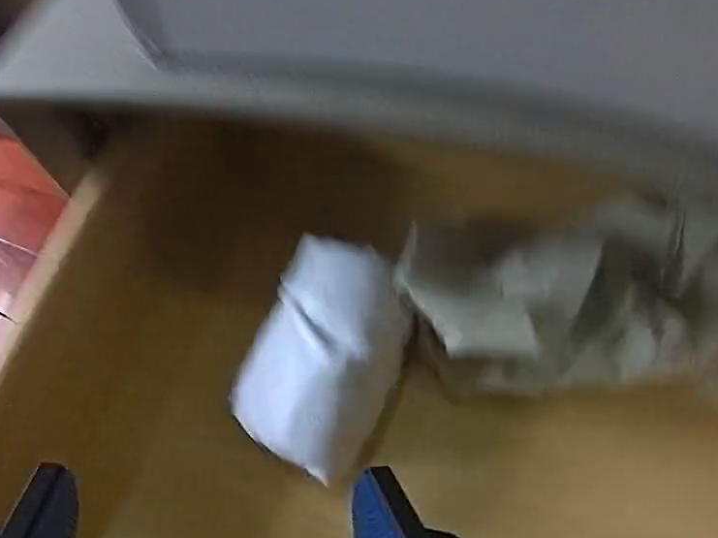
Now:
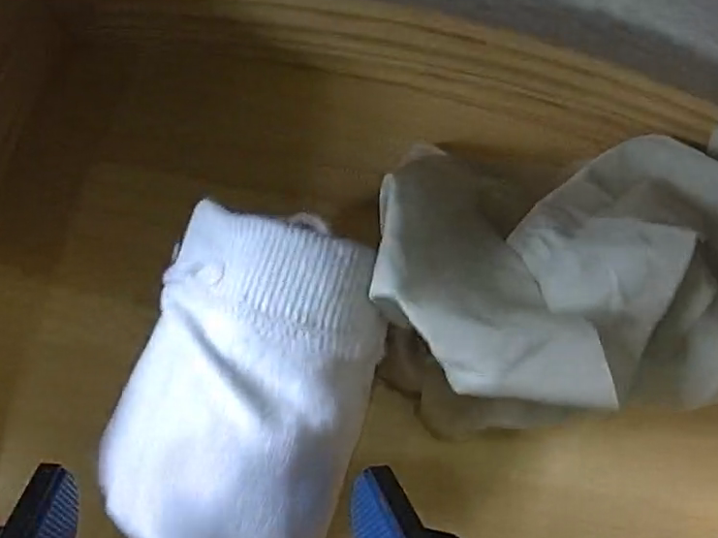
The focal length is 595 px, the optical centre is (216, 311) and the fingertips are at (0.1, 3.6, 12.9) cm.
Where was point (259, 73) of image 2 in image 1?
[359, 164]
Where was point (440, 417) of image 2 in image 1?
[452, 383]
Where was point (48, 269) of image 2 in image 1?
[213, 286]
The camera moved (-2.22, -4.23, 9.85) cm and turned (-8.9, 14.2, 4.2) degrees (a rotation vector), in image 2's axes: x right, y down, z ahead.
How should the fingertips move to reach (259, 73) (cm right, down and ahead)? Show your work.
Match in image 1: (359, 164)
Lens distortion: too large to triangulate
Depth by eye ≈ 20.0 cm
Right of the camera ≈ 1.5 cm
Down from the camera ≈ -8.5 cm
From the fingertips = (right, down, depth) − fingertips = (1.5, -8.5, 20.0) − (0.1, 3.6, 12.9) = (1.4, -12.1, 7.1) cm
Would the fingertips close on that exact spot? no
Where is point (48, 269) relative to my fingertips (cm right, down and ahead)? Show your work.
Match in image 1: (213, 286)
Lens distortion: small
Corrected for the turn = (213, 286) rotated by (8.9, -14.2, -4.2) degrees = (55, 195)
Disparity in y = 195 − 269 = -74 px
Pixels from centre = 195 − 311 = -116 px
Depth = (focal length × move down − pixels from centre × move ahead) ÷ disparity = (595 × (-4.23) − (-116) × 9.85) ÷ (-74) = (-2516.85 − (-1142.6)) ÷ (-74) = -1374.25 ÷ (-74) = 18.6 cm
Right of the camera ≈ -5.4 cm
Down from the camera ≈ -1.4 cm
From the fingertips = (right, down, depth) − fingertips = (-5.4, -1.4, 18.6) − (0.1, 3.6, 12.9) = (-5.5, -5.0, 5.7) cm
Would the fingertips close on that exact spot? no
